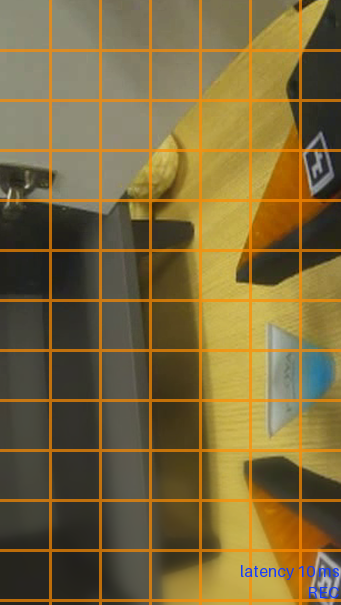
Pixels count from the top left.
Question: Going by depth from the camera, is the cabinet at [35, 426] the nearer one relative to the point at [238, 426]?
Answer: no

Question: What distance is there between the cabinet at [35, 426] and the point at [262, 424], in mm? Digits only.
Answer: 333

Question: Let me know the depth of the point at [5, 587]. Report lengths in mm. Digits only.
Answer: 222

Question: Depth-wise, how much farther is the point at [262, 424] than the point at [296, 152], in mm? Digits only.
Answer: 145

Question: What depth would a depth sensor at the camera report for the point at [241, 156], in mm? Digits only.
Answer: 298

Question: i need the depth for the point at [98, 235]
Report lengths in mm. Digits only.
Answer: 319

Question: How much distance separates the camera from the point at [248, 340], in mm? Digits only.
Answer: 274

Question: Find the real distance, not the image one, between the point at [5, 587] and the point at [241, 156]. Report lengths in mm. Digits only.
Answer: 462

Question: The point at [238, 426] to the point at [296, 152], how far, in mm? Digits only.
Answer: 220

